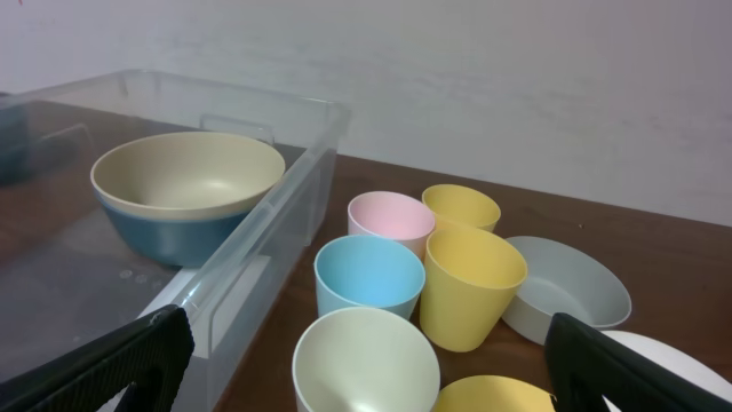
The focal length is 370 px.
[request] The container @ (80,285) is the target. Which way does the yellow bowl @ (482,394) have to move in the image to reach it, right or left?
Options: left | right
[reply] left
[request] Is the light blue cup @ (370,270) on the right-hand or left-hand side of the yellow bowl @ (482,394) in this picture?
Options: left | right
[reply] left
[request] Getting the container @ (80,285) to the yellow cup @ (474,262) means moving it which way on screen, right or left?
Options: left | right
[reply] right
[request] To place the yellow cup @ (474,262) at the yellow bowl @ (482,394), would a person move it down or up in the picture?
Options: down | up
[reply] down
